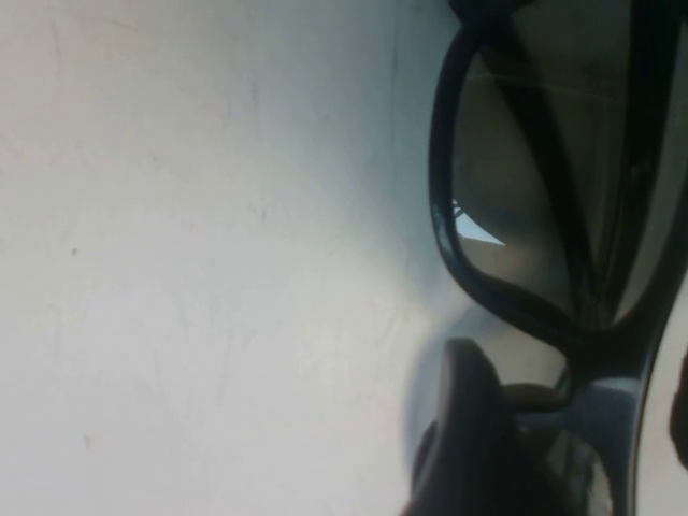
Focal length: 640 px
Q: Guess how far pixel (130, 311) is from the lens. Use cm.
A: Pixel (130, 311) is at a depth of 13 cm.
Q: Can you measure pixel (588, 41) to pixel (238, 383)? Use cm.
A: From pixel (588, 41) to pixel (238, 383) it is 10 cm.
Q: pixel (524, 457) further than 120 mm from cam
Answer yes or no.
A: no
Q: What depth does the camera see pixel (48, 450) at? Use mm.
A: The camera is separated from pixel (48, 450) by 149 mm.
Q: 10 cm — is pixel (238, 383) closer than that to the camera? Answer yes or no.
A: no
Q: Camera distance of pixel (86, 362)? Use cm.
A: Along the camera's viewing axis, pixel (86, 362) is 14 cm out.
